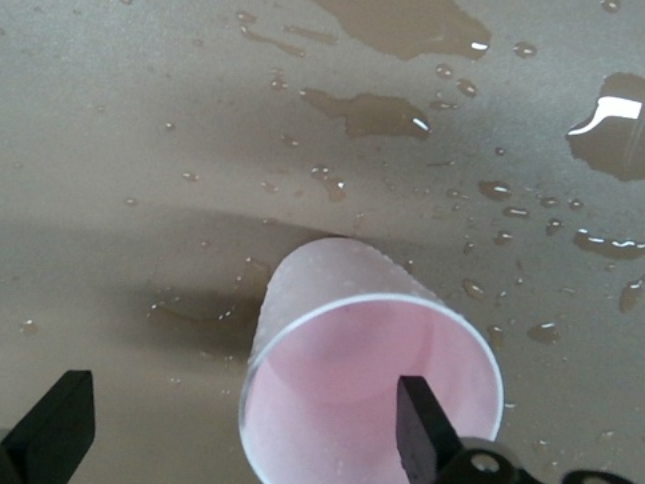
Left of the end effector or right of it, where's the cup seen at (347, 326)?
Confirmed: right.

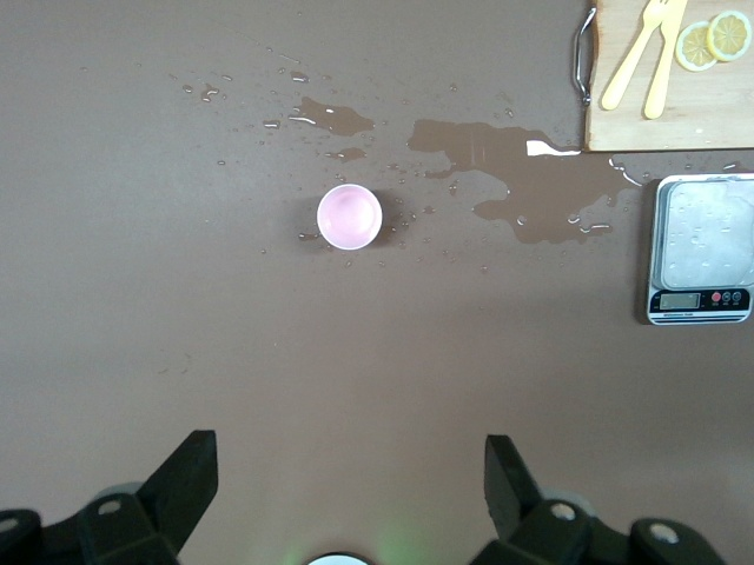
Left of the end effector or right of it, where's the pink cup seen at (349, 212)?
Confirmed: left.

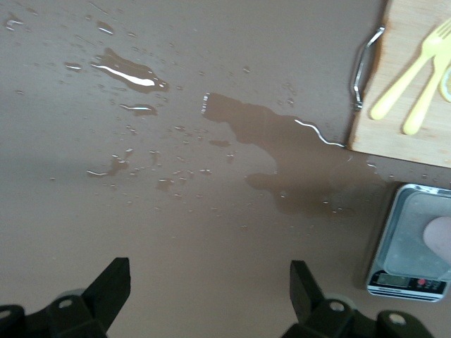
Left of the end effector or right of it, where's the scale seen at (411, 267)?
Confirmed: right.

